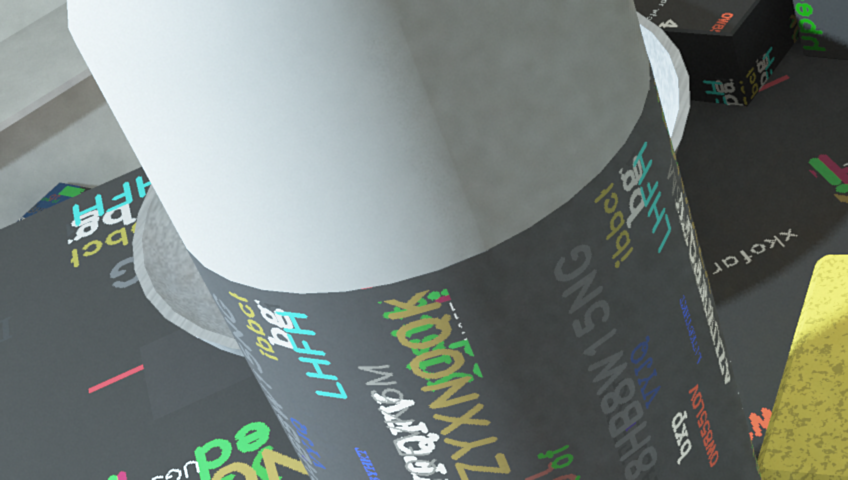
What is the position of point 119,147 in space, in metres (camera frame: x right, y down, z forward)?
(-0.373, -0.113, 1.770)

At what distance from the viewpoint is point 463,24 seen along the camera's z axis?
0.173 m

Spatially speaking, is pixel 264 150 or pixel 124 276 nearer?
pixel 264 150

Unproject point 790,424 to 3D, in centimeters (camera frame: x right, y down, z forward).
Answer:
(8.0, 4.0, 31.5)

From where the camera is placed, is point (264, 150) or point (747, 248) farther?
point (747, 248)

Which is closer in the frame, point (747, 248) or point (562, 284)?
point (562, 284)

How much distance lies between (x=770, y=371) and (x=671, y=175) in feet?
0.538

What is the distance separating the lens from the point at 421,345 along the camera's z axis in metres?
0.198

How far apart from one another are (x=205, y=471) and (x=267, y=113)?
24.6 cm

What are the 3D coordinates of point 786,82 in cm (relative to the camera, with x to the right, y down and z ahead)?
(11.5, -5.0, 45.9)

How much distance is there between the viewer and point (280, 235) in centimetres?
18.9

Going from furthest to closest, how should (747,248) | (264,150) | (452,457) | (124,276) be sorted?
(124,276)
(747,248)
(452,457)
(264,150)

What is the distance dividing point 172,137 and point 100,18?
0.057 ft

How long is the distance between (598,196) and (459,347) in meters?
0.028

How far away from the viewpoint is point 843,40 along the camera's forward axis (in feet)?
1.484

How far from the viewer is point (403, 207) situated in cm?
18.4

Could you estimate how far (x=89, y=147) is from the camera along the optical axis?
1.747 meters

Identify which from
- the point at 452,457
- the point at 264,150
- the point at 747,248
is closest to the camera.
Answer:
the point at 264,150

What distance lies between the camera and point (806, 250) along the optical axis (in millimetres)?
396

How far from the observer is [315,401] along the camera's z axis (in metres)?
0.213

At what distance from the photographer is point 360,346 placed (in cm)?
19.9

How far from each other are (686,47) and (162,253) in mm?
174

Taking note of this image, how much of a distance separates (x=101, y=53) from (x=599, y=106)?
65 mm
